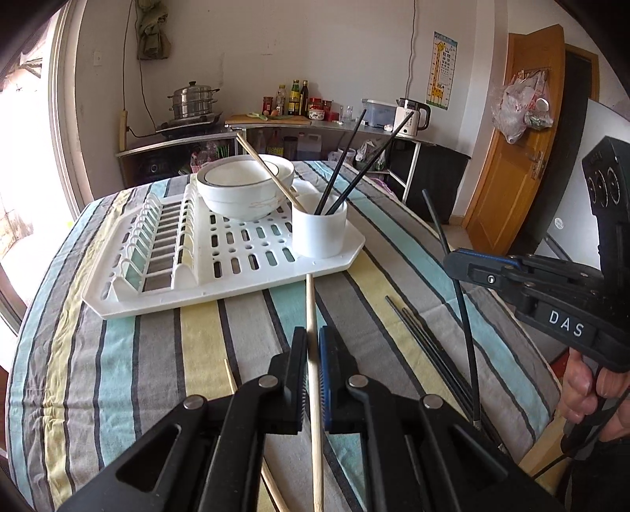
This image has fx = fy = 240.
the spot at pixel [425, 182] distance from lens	167 centimetres.
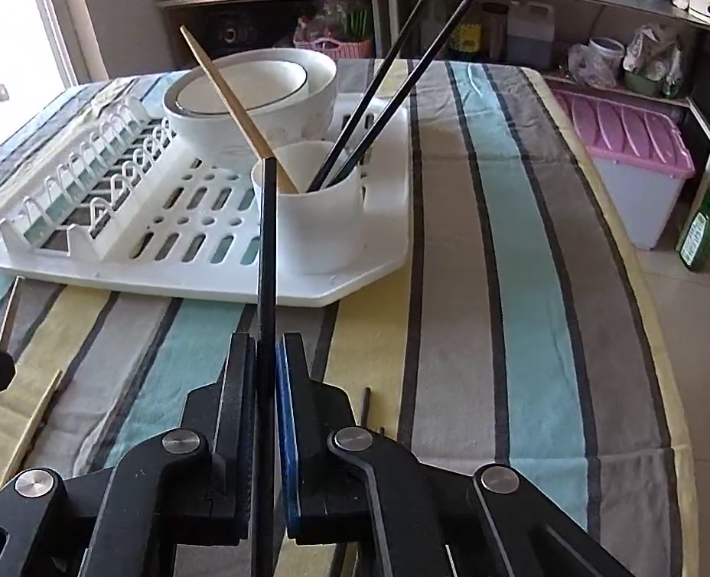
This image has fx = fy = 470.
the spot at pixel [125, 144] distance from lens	45 centimetres.
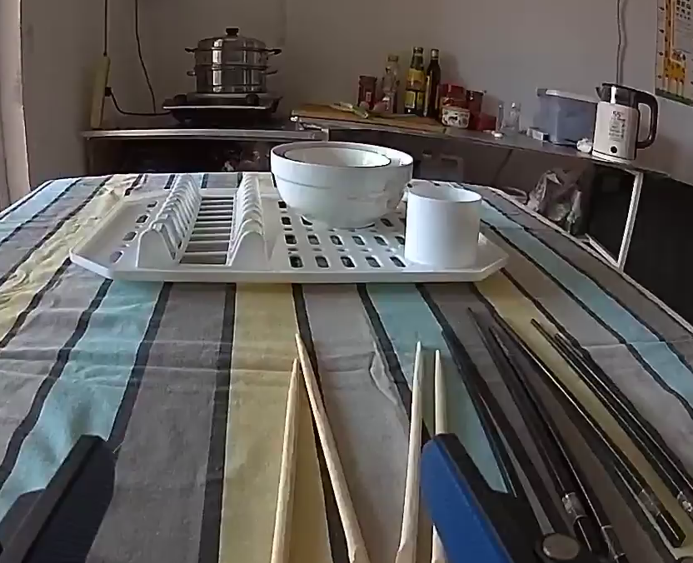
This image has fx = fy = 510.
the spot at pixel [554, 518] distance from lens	20 centimetres.
